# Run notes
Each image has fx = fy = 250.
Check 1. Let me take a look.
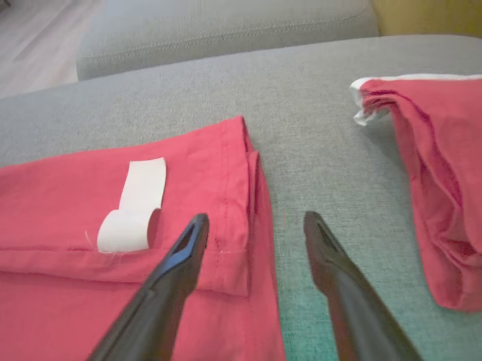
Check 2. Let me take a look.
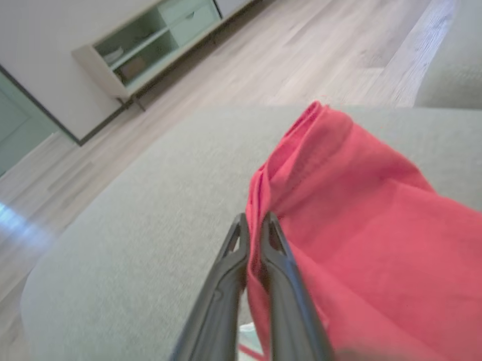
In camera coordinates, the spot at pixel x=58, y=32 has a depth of 71 inches.
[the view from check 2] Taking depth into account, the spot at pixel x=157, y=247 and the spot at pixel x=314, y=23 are 78 inches apart.
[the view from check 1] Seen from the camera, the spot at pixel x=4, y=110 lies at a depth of 11 inches.
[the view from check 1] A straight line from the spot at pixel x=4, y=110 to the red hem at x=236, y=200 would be 13 inches long.
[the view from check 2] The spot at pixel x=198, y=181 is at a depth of 14 inches.
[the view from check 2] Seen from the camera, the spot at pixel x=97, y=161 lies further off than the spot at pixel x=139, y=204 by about 54 inches.
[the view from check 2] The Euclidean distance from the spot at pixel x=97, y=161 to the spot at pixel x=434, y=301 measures 79 inches.
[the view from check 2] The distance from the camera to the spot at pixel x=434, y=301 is 5 inches.
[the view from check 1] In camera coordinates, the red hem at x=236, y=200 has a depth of 5 inches.
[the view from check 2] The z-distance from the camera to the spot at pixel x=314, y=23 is 70 inches.
